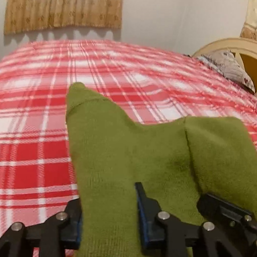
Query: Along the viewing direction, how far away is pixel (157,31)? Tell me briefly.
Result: It's 177.2 cm away.
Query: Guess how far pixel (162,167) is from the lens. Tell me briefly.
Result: 14.3 cm, roughly.
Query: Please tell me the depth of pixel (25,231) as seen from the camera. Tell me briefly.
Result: It's about 5.2 cm away.
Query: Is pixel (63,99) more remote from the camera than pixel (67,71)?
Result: no
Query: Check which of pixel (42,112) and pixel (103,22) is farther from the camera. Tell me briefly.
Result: Pixel (103,22) is further away.
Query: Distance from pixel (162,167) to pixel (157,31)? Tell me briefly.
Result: About 216.4 cm apart.
